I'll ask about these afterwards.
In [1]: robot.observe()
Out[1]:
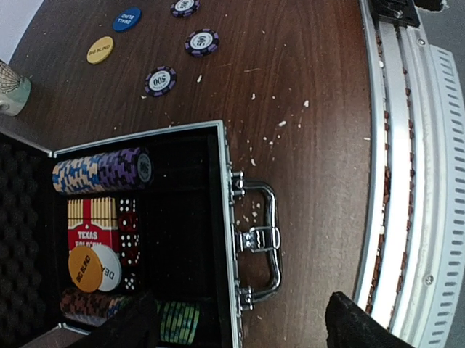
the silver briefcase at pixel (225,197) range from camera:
191 millimeters.
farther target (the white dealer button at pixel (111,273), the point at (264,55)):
The point at (264,55).
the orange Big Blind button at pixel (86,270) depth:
198 millimeters.
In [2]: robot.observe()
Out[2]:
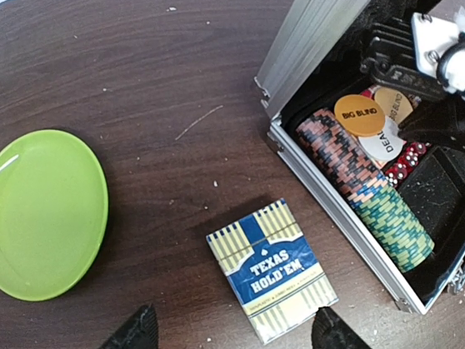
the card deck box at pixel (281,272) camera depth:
190 millimeters.
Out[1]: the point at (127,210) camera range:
214 millimeters.
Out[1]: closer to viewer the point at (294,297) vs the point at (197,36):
The point at (294,297).
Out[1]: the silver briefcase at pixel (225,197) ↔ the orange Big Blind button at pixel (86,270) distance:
160 millimeters.
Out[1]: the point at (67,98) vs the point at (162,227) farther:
The point at (67,98).
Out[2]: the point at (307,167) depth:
210 millimeters.
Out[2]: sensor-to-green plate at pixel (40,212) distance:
208 millimeters.
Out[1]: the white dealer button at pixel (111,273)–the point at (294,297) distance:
172 millimeters.
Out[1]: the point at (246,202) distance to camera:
220 millimeters.
